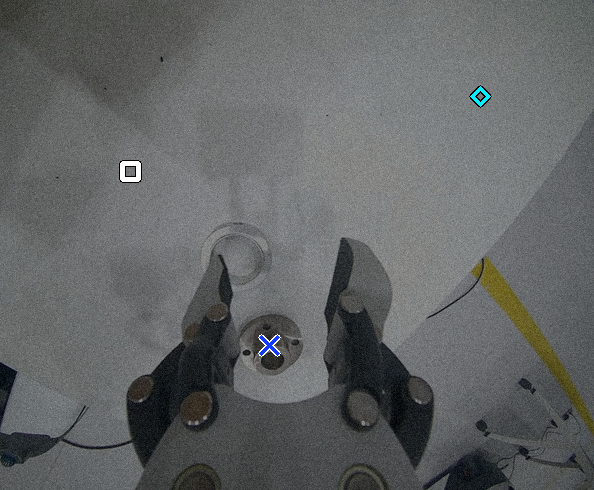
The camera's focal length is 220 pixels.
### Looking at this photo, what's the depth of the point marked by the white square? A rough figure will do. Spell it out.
Six inches

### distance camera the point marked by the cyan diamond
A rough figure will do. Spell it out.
Six inches

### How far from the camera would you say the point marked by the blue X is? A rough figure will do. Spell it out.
Seven inches

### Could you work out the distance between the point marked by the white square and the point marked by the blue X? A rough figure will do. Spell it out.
Six inches

